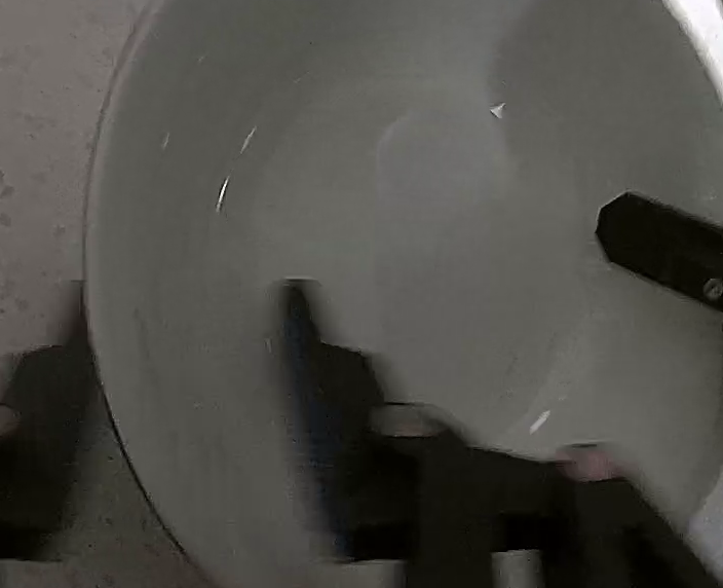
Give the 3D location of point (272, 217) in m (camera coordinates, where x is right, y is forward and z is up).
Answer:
(-0.020, 0.139, 0.017)

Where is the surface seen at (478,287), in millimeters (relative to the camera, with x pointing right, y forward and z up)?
(30, 163, 1)

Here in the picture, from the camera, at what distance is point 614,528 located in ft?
0.24

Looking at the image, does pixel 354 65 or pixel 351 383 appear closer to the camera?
pixel 351 383

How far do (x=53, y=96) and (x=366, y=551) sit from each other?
0.367 feet

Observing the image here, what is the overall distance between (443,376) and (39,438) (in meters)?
0.10

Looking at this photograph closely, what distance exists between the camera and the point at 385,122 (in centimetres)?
15.1

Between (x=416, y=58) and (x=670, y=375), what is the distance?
110 millimetres

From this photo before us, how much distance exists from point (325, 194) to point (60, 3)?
3.02 inches

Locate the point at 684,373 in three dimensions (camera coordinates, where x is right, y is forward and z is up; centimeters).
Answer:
(9.1, 16.0, -2.6)

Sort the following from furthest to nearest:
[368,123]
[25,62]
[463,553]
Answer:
[368,123], [25,62], [463,553]

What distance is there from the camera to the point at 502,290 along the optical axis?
166mm

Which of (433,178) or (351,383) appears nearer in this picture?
(351,383)

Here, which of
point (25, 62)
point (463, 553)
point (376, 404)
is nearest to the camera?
point (463, 553)

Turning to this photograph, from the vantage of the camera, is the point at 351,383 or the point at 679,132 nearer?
the point at 351,383

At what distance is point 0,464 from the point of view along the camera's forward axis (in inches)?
2.81

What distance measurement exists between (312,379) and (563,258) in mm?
99

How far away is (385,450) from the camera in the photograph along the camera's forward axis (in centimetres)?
8.4

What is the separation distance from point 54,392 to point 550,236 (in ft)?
0.43

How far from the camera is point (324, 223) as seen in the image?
147 mm

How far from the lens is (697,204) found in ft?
0.51

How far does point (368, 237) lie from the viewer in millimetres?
152

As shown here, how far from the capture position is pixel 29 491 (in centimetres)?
7.0
